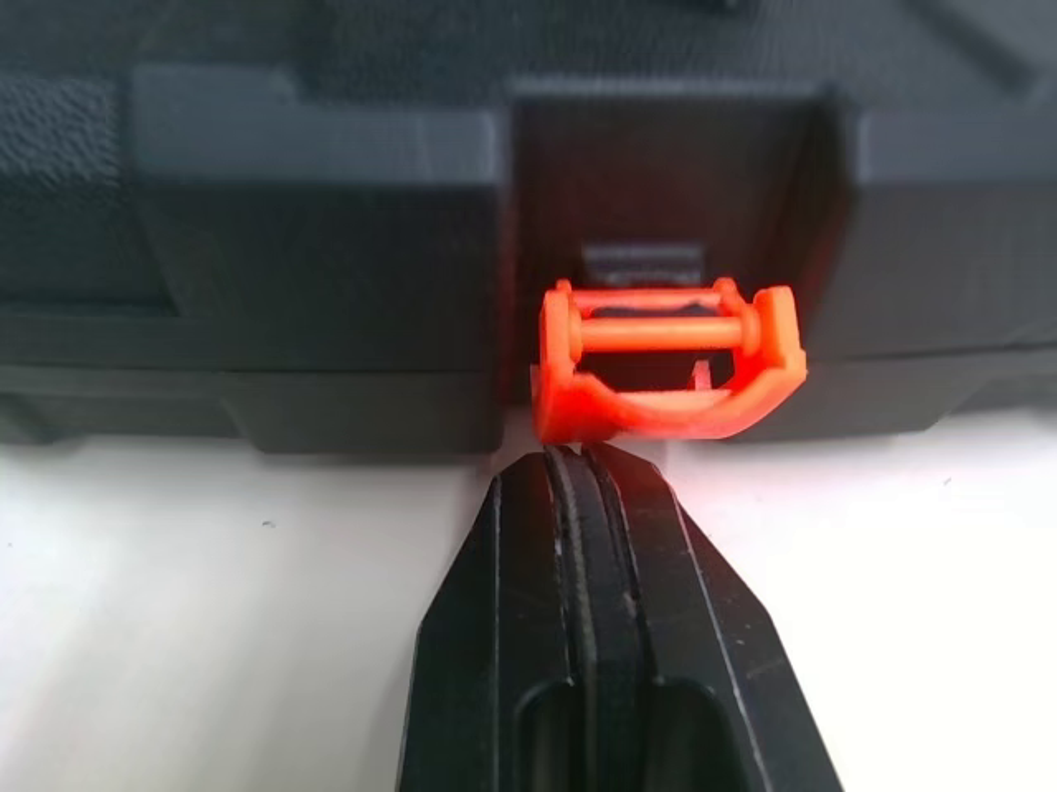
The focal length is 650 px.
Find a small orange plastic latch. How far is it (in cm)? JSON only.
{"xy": [578, 408], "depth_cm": 7.1}
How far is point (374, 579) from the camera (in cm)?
9.5
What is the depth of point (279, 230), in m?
0.06
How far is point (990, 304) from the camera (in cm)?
7.5
